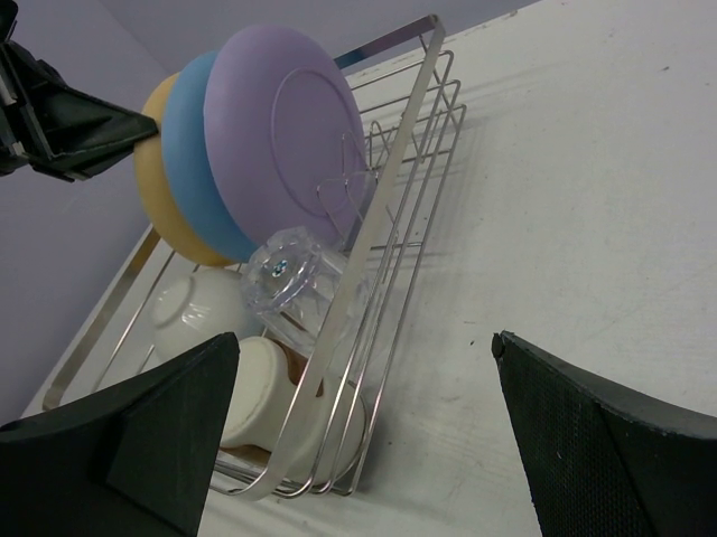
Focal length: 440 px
Q1. Should the robot move its gripper left or right to line up with the white bowl at x=203, y=307?
A1. Left.

Q2. As the camera sees it, how much left or right, up or down, and forward or back does the purple plate at x=280, y=105 need to travel to get to the white bowl at x=203, y=307?
A2. Left 3.1 inches, down 6.1 inches, forward 2.1 inches.

Q3. In the image, does the blue plate at x=187, y=170 appear to the left of the gripper?
A3. Yes.

Q4. Starting at the blue plate at x=187, y=170 in the picture, would you move down or up to reach the white bowl at x=203, y=307?
A4. Down.

